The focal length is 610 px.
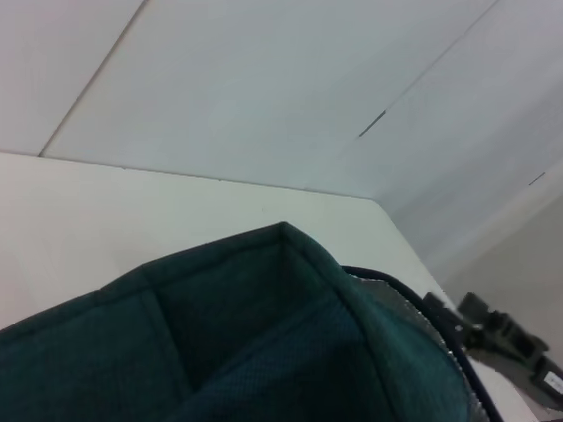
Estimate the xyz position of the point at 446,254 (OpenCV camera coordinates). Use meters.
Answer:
(0.412, 0.109, 1.542)

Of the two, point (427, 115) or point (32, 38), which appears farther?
point (427, 115)

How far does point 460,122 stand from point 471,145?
0.11 meters

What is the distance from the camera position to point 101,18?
0.41 metres

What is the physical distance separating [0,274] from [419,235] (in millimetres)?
988

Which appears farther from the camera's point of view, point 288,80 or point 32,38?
point 288,80

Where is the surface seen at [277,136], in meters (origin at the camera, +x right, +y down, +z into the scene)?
(-0.004, -0.081, 0.659)

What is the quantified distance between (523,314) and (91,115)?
146.7 cm

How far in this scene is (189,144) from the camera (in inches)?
23.17

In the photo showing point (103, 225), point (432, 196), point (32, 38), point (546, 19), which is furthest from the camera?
point (432, 196)

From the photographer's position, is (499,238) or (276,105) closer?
(276,105)

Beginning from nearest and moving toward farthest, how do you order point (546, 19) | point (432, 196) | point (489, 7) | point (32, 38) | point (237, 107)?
point (32, 38)
point (237, 107)
point (489, 7)
point (546, 19)
point (432, 196)

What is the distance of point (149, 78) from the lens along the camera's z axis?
0.49m

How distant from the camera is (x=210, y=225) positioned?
0.61 m

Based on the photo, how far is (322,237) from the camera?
0.76 metres

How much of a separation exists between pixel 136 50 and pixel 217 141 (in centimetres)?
16.9

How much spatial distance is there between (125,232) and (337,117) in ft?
0.96

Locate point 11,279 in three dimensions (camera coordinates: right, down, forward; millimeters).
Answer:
(-178, 45, 400)

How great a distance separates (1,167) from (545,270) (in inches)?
59.18

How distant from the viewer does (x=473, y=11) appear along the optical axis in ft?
2.13

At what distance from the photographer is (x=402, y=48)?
63.9 centimetres

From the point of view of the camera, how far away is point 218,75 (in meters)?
0.53

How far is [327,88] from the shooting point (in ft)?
2.07
